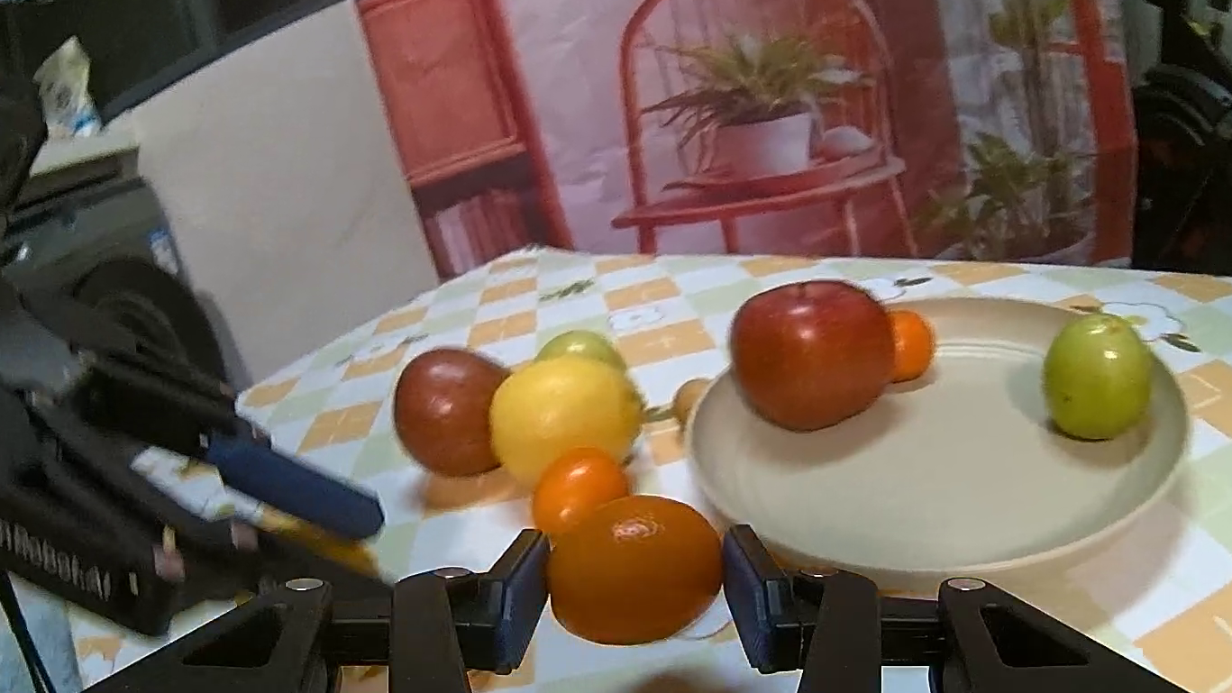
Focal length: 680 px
Operator: If this photo were flipped horizontally, left to right, would the dark red apple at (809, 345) be on the left or right side of the green fruit at (1099, 361)?
Robot: Right
Operator: Which direction should a lid resting on the green fruit at (1099, 361) be shifted in the image to cover the dark red apple instead, right or left?
Robot: Left
